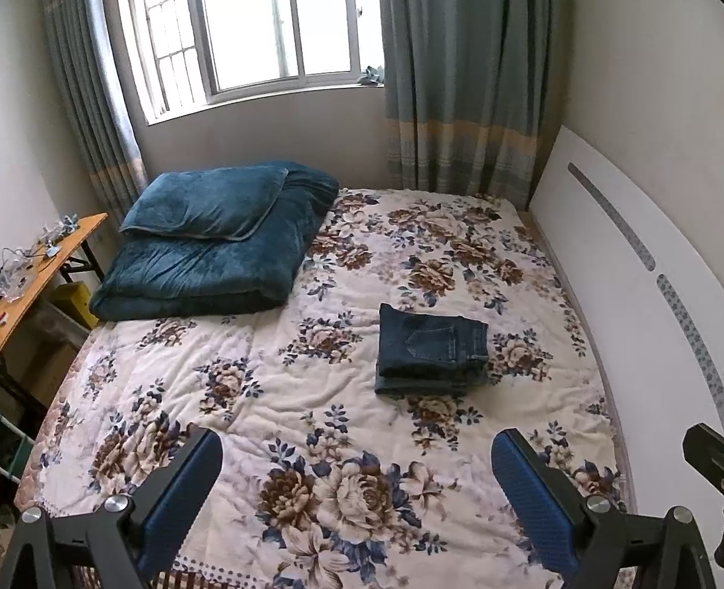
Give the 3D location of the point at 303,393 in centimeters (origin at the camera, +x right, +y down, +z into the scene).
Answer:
(-15.0, 25.1, 84.8)

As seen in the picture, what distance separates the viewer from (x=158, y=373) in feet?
2.925

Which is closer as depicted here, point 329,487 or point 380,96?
point 329,487

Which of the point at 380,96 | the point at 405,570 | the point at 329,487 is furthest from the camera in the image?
the point at 380,96

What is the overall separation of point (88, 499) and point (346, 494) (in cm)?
71.7

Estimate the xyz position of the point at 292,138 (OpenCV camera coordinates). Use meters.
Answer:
(-0.364, -0.837, 1.684)

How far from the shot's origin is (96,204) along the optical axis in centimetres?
181.4

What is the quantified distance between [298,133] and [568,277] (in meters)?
1.451

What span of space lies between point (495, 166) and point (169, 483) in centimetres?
180.0

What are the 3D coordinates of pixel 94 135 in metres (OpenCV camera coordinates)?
(-1.619, -1.039, 1.471)

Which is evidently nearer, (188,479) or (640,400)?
(188,479)

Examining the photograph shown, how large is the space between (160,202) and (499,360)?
1363mm

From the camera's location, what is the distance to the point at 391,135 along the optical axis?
5.132 ft

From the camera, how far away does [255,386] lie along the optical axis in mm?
864

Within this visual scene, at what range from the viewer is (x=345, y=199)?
1539 millimetres

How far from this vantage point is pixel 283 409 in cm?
81.3

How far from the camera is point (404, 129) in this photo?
1.501m

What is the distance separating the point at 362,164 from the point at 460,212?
2.030 ft

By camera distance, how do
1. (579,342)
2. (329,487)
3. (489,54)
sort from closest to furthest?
(329,487)
(579,342)
(489,54)

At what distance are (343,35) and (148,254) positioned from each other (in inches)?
55.20

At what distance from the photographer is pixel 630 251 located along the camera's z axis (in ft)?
2.695

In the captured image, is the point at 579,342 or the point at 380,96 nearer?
the point at 579,342

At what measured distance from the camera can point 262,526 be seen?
59.1 centimetres
